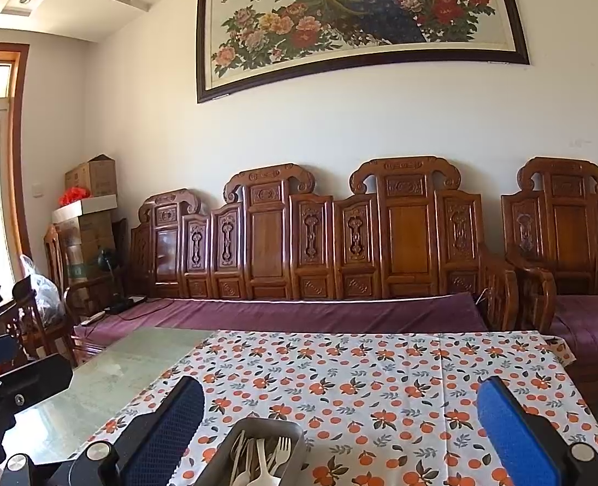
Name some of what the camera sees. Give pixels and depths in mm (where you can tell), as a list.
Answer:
- white spoon (263, 480): 399 mm
- orange-patterned tablecloth (398, 383): 647 mm
- white fork (283, 449)

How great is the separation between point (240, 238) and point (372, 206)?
720 millimetres

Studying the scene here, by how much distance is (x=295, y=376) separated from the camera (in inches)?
28.95

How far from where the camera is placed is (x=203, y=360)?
2.844ft

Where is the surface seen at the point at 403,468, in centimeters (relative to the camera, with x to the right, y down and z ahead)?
(15.2, 33.9, 40.6)

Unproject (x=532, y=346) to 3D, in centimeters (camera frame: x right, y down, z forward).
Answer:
(58.5, 24.7, 67.0)

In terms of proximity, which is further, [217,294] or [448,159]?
[217,294]

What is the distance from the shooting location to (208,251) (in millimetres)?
1880

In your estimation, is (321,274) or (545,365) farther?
(321,274)

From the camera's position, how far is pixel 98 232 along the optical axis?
77.83 inches

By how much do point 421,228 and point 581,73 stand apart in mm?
1254

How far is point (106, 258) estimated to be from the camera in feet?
6.062

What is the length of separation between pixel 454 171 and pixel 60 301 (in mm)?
2287

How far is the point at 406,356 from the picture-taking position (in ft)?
2.476

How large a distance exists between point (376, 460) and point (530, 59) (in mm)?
1810

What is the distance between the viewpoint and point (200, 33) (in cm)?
177.7

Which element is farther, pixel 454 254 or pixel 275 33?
pixel 275 33

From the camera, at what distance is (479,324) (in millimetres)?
1048
